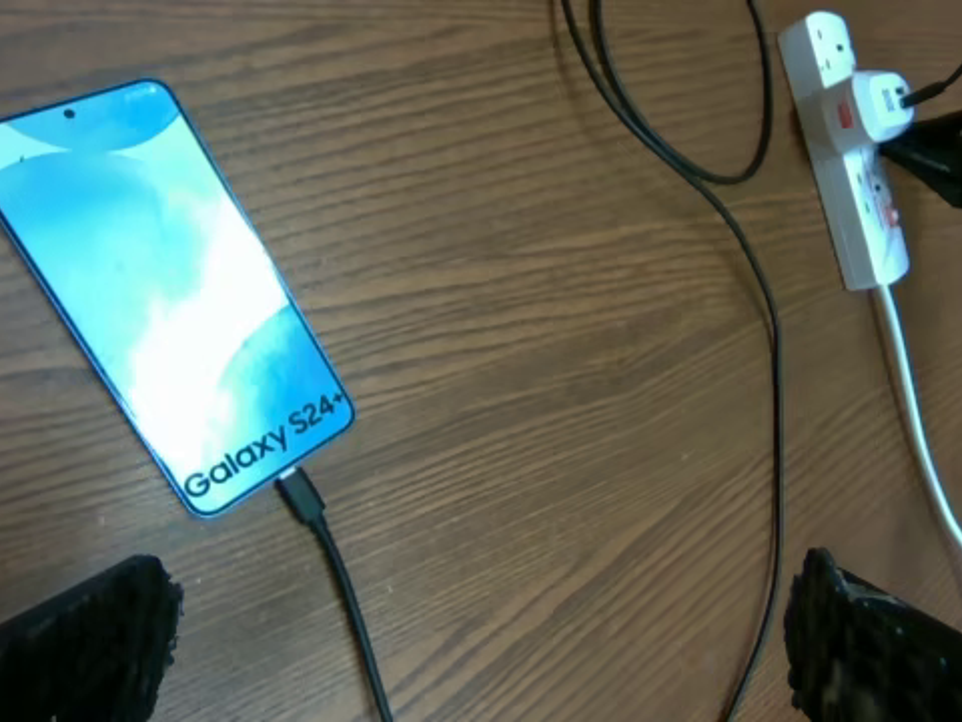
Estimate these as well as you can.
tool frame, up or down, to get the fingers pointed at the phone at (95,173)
Up.

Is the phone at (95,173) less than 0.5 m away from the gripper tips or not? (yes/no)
Yes.

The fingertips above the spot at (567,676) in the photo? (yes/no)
Yes.

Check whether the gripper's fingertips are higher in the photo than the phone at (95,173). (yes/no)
No.

